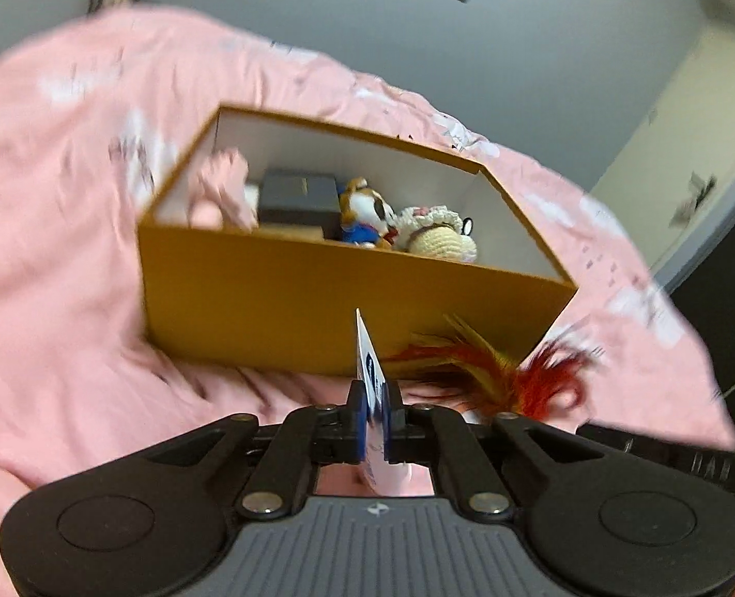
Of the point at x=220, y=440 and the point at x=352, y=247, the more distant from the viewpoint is the point at x=352, y=247.
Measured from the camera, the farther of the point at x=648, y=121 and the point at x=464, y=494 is the point at x=648, y=121.
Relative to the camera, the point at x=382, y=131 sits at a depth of 51.3 cm.
